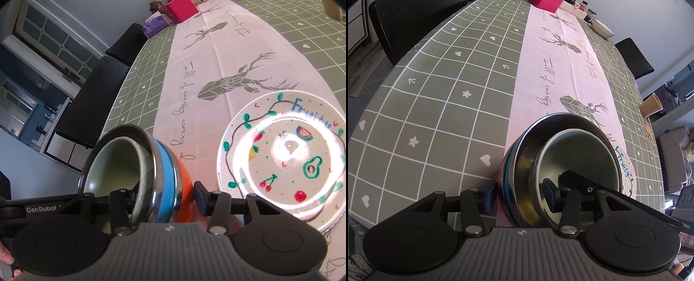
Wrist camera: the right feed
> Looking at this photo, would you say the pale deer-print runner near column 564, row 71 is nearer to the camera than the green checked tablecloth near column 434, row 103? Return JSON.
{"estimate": false}
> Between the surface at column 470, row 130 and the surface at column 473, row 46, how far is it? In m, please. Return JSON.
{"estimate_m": 0.201}
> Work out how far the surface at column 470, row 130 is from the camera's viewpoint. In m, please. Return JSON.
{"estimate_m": 0.214}
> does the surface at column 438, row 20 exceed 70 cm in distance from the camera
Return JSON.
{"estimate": false}
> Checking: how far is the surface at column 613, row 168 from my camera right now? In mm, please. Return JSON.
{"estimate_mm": 150}
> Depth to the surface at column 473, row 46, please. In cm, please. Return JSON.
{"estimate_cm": 28.4}
